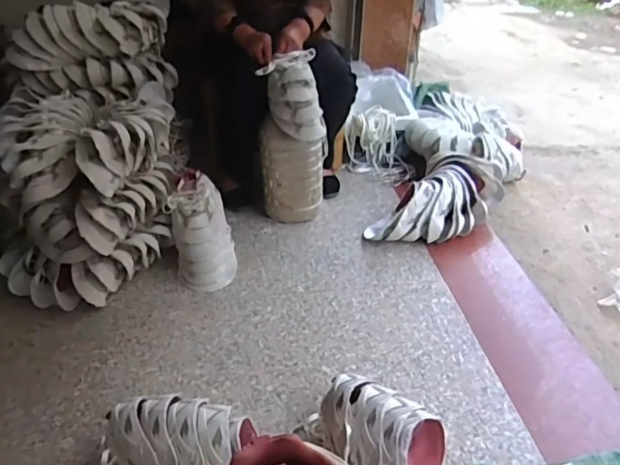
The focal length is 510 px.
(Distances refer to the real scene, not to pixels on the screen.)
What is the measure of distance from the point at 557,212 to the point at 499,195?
294mm

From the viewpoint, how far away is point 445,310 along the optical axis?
1257mm

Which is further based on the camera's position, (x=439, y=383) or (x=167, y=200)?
(x=167, y=200)

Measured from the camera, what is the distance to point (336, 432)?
0.88 m

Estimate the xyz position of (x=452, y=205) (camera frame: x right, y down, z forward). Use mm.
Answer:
(392, -76, 1463)

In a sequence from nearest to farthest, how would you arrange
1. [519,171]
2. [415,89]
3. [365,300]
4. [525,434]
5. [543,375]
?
[525,434], [543,375], [365,300], [519,171], [415,89]

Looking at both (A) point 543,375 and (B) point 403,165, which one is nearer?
(A) point 543,375

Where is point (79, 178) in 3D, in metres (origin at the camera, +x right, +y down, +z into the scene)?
(-0.561, -0.132, 1.191)

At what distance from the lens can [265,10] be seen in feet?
5.00

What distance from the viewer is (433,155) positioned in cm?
176.0

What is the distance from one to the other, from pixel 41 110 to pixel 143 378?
76.6cm

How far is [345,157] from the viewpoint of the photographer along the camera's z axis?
6.085 feet

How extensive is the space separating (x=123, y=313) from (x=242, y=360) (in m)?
0.34

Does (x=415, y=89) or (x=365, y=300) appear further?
(x=415, y=89)

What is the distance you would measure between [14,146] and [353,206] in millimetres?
973

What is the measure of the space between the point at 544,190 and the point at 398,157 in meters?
0.52

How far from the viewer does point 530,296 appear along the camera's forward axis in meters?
1.30

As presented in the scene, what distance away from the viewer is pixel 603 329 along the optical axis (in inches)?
50.13

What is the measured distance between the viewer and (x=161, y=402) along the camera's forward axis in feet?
2.88

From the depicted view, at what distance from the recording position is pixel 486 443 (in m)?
0.98

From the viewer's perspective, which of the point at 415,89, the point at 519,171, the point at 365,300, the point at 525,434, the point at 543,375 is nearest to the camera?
the point at 525,434

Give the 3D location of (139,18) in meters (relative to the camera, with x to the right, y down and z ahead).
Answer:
(-0.504, -0.629, 1.465)

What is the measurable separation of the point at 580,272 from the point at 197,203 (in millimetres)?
1051
